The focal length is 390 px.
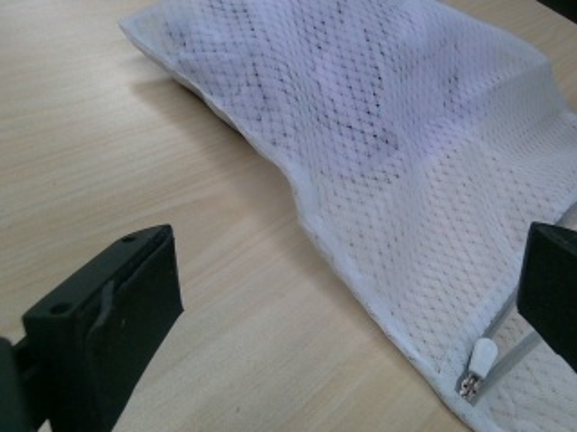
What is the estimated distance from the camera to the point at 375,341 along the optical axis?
0.605 ft

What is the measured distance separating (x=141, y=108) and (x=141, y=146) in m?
0.032

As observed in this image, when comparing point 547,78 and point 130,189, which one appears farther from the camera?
point 547,78

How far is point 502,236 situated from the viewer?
0.748 feet

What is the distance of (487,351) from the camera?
178mm

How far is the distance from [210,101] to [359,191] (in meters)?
0.103

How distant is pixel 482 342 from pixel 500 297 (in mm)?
39

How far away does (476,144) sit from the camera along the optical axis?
0.850 feet

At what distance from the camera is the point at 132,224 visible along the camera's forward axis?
0.201 metres

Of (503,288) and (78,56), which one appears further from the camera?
(78,56)

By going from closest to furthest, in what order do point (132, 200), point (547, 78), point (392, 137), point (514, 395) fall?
point (514, 395) < point (132, 200) < point (392, 137) < point (547, 78)

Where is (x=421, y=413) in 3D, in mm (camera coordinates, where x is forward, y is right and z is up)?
(169, 58, -87)

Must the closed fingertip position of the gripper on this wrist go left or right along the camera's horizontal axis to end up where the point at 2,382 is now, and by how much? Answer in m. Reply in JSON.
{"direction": "left", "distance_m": 0.053}

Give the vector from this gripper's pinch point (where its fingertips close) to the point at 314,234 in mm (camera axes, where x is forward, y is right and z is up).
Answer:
(84, -3, -2)

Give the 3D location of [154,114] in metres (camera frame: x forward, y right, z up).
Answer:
(0.248, -0.083, 0.063)

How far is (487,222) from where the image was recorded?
0.232m

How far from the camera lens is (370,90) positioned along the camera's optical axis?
0.239m

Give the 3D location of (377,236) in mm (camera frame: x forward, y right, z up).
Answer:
(204, 47, -11)

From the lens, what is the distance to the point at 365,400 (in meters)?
0.168

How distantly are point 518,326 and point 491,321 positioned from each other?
0.014m

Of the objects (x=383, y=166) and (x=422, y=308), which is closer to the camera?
(x=422, y=308)

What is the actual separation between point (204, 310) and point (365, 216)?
94 mm

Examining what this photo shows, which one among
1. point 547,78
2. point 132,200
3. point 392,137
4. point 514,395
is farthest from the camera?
point 547,78

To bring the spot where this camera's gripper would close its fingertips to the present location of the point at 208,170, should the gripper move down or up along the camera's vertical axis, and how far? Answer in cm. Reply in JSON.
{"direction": "up", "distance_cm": 3.4}

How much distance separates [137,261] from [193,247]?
12.3cm

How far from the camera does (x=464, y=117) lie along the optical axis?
0.268m

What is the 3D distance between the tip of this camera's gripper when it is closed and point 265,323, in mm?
85
